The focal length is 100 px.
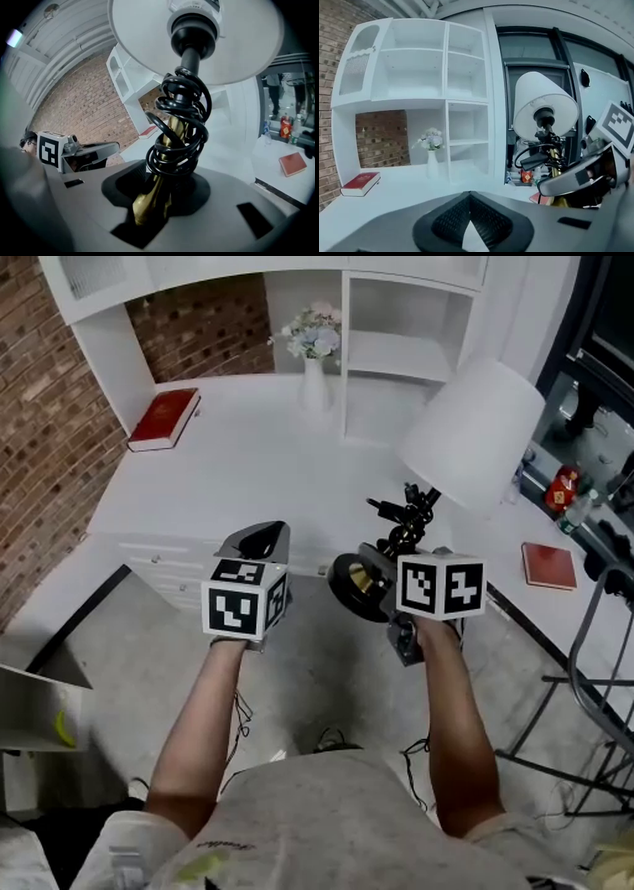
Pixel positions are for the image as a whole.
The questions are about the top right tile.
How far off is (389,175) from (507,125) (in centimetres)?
115.0

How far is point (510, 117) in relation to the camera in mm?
1130

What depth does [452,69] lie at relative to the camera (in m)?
0.735

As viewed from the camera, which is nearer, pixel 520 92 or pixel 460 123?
pixel 520 92

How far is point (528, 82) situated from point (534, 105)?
5.6 cm

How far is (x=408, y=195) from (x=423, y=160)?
0.740m

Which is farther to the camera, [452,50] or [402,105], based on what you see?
[452,50]

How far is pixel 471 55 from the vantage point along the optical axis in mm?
615

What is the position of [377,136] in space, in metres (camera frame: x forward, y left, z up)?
(0.690, 0.929, -0.074)

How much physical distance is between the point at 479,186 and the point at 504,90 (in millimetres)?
774

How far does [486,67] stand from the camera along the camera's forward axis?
657 mm

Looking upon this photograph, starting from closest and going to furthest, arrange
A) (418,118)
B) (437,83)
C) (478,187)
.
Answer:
(478,187) < (437,83) < (418,118)

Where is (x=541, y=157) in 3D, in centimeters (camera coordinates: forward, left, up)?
(17.3, -12.8, -5.8)

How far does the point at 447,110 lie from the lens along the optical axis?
1.752 ft

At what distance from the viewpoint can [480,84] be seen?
0.714 m

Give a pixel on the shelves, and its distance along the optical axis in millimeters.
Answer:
(419, 69), 666 millimeters

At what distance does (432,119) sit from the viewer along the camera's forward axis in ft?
3.497

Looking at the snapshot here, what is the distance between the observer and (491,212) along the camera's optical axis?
59 mm
